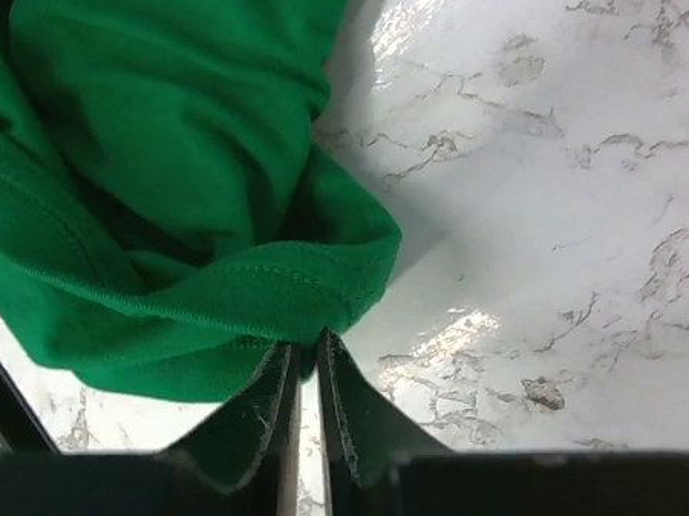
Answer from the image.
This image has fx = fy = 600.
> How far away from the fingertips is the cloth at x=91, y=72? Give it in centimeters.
10.1cm
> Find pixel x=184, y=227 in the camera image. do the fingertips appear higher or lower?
lower
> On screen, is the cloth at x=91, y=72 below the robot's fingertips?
no
